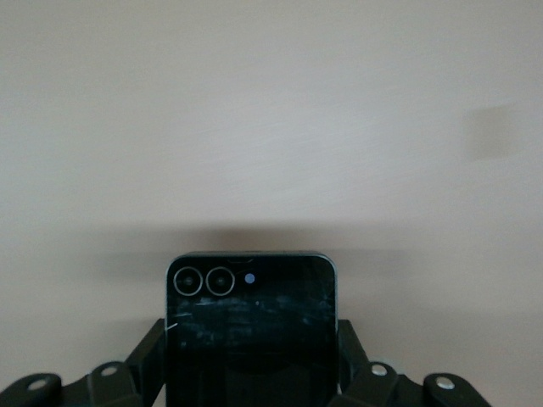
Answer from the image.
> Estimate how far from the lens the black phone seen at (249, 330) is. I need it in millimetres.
142 mm
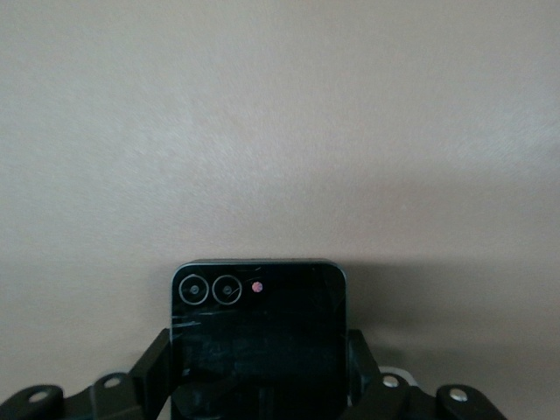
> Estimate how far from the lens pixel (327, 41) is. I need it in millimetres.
168 mm
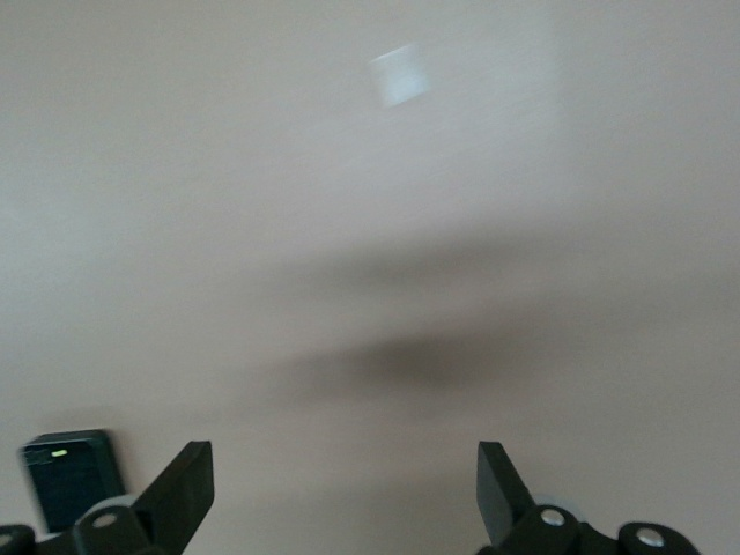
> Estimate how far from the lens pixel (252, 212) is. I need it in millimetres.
307 mm
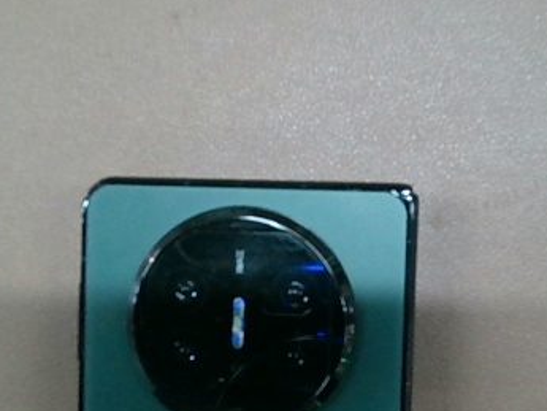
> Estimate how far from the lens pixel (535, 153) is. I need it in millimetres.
133 mm
